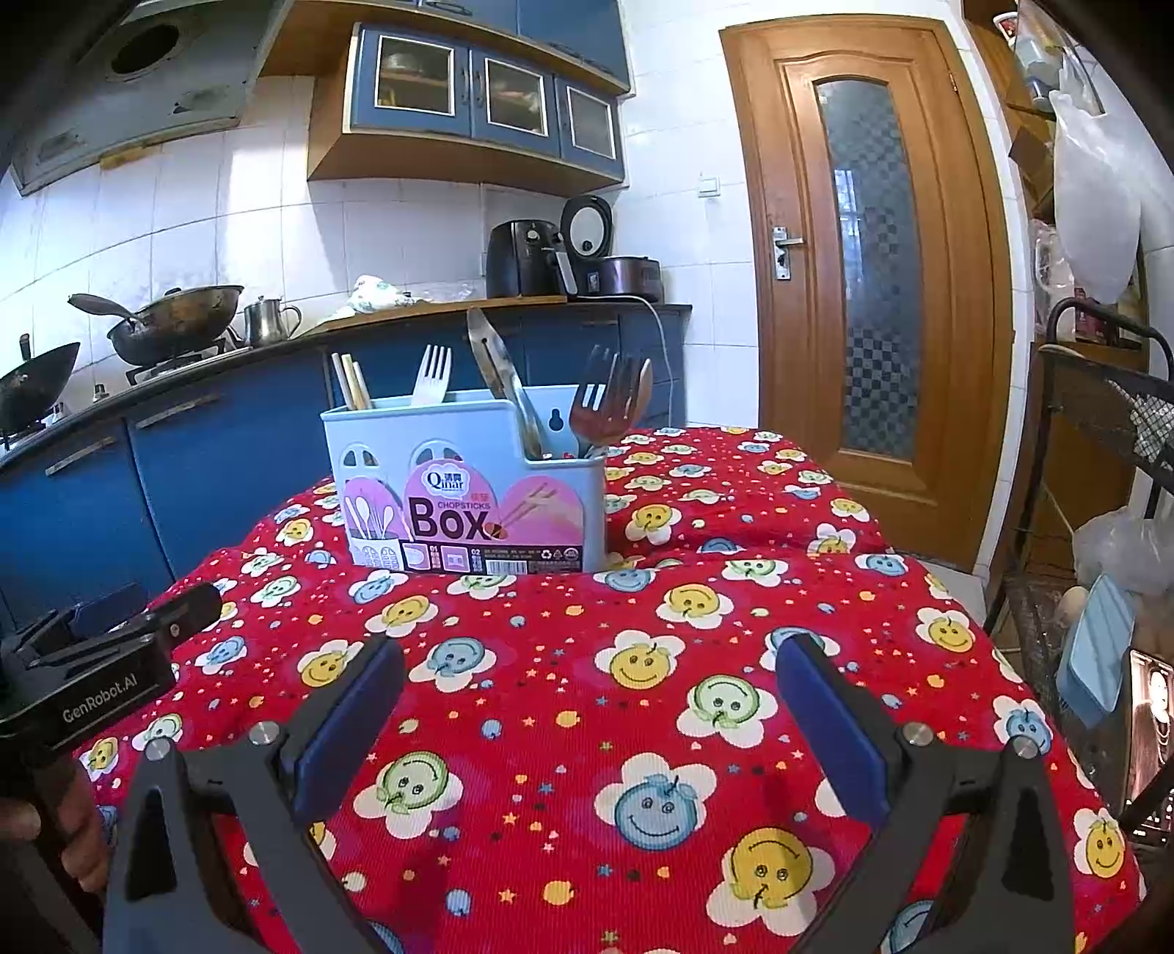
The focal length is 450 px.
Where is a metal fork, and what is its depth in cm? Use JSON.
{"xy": [605, 412], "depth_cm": 22.9}
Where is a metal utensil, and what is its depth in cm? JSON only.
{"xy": [499, 372], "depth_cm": 28.6}
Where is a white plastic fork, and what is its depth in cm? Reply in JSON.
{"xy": [430, 389], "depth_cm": 29.6}
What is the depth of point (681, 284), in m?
1.461
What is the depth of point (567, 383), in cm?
112.7
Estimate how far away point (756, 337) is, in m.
1.369
